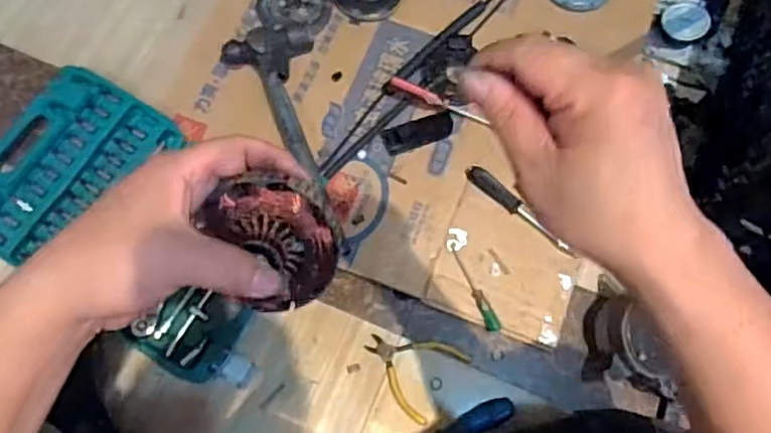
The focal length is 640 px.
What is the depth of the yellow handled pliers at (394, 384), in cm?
78.1
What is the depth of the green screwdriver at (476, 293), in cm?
78.6
